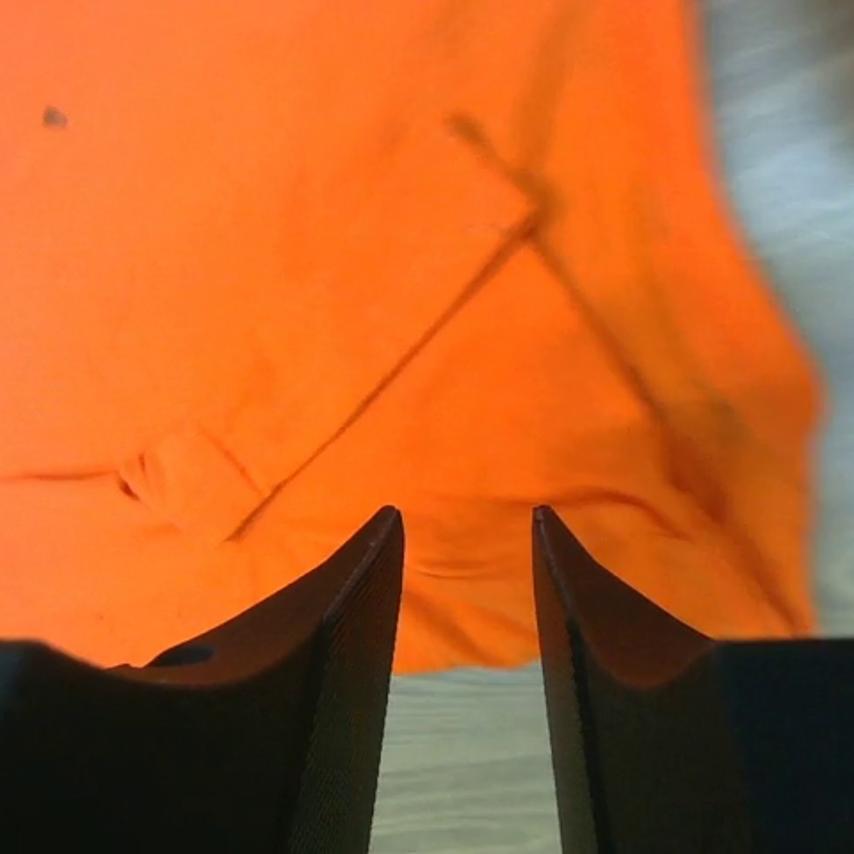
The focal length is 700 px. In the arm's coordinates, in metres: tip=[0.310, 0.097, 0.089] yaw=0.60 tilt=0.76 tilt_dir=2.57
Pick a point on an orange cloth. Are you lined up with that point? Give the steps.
Orange cloth: pixel (276, 267)
Going straight down, the gripper lands at: (548, 458)
Gap right in the picture ≈ -0.092 m
Gap up in the picture ≈ 0.058 m
Picture right, in the arm's axes = (cos(yaw), sin(yaw)) = (cos(0.60), sin(0.60)) = (0.825, 0.565)
Picture up, in the arm's axes = (-sin(yaw), cos(yaw)) = (-0.565, 0.825)
Move = gap right × picture right + gap up × picture up = -0.092 × (0.825, 0.565) + 0.058 × (-0.565, 0.825) = (-0.109, -0.004) m
Target = tip + move = (0.310, 0.097) + (-0.109, -0.004) = (0.201, 0.093) m
Length of the move = √((-0.109)² + (-0.004)²) = 0.109 m
Lined up (within 0.02 m)? 0.109 ≥ 0.02, so no
